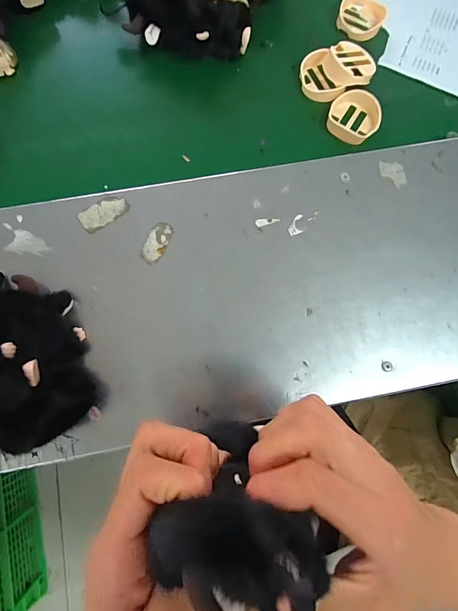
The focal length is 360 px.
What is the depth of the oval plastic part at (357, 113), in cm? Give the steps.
Edges: (354, 89), (354, 145)
Actual span ≈ 6.4 cm
Apparent span = 145 − 89 = 56 px
Depth = focal length × actual span ÷ apparent span = 360 × 6.4 ÷ 56 = 41.1 cm
